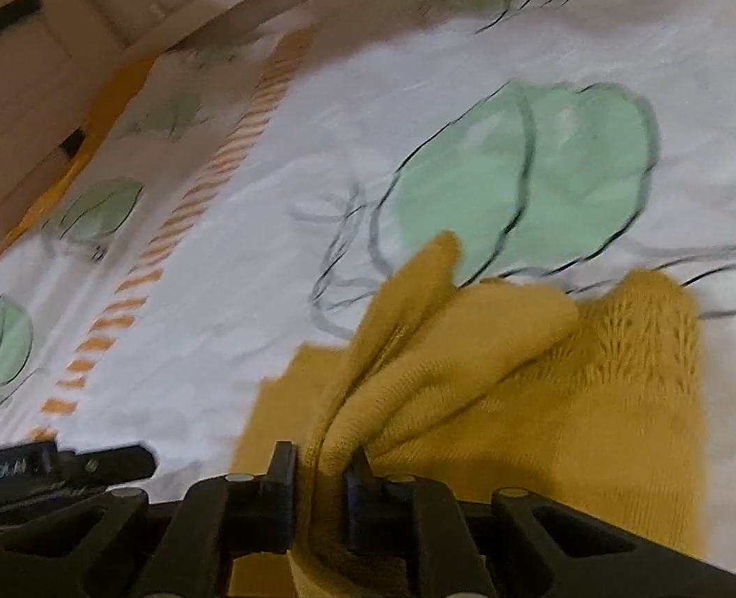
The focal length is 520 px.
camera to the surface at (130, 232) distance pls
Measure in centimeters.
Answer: 69.3 centimeters
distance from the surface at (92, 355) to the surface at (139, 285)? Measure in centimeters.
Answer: 10.3 centimeters
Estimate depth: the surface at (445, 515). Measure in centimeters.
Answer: 8.1 centimeters
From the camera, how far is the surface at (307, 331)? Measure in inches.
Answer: 14.1 inches
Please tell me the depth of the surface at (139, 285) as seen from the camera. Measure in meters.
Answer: 0.557 meters
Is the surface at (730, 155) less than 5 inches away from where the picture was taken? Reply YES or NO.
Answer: NO
